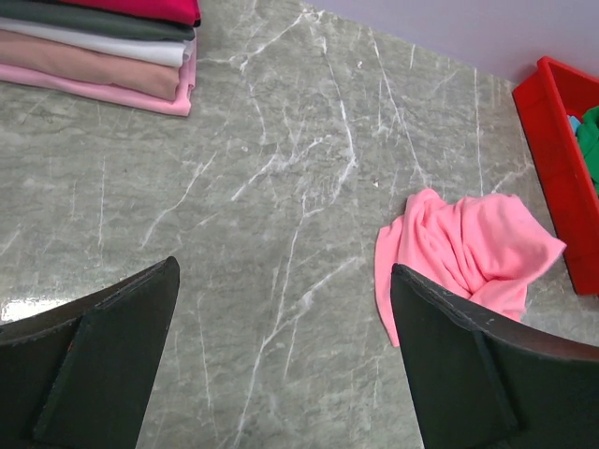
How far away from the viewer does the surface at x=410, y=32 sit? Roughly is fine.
Estimated at 0.61 m.
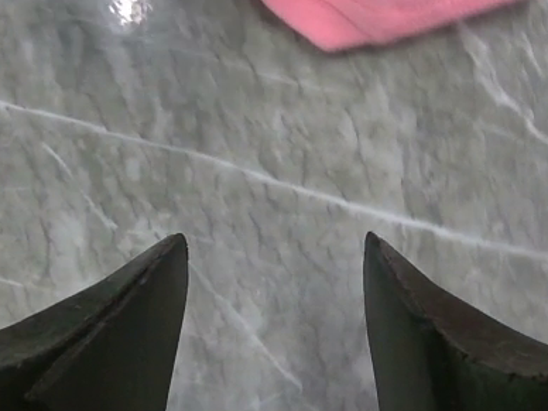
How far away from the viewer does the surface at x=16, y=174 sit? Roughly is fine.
Estimated at 0.24 m.
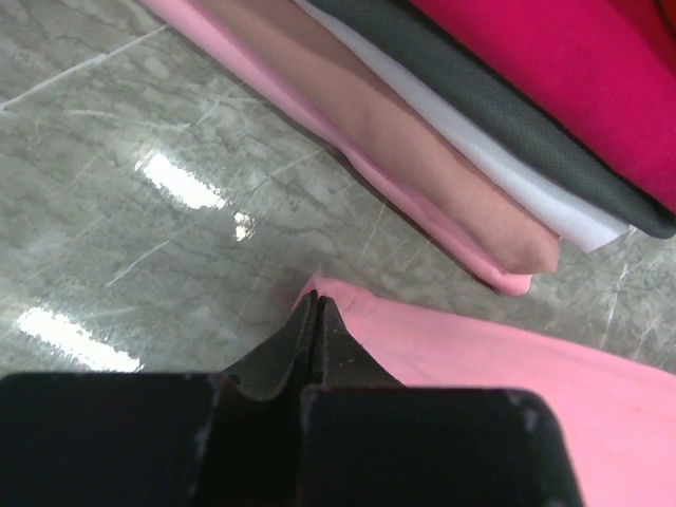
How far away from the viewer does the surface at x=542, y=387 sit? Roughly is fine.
Estimated at 0.24 m.
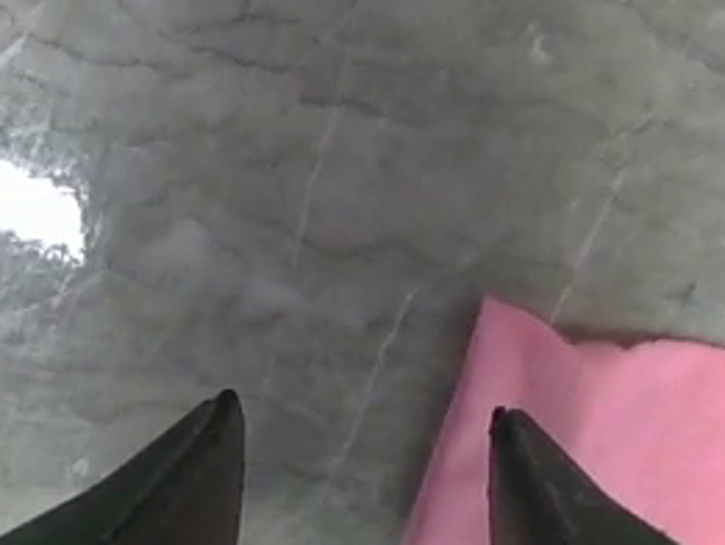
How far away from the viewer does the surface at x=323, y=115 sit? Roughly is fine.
Estimated at 0.15 m.
